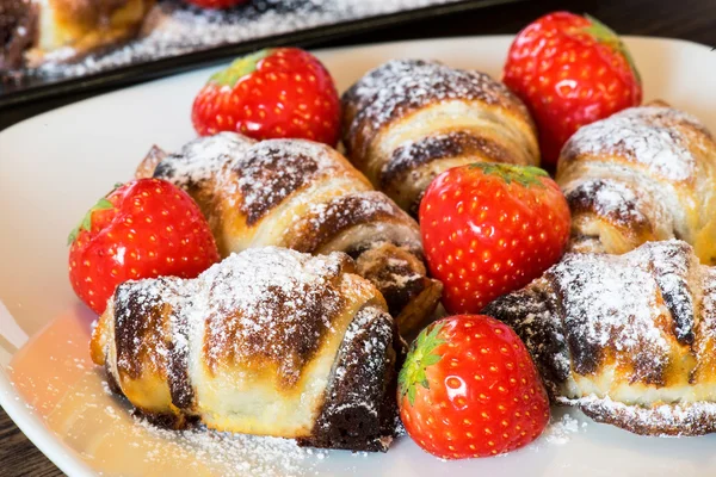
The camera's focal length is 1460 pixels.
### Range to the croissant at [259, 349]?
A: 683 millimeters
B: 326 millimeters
B

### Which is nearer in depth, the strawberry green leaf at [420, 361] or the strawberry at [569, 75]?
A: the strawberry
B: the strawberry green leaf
B

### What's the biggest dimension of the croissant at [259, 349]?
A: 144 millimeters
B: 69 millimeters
B

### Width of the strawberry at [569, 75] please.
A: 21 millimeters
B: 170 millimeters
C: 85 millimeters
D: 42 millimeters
D

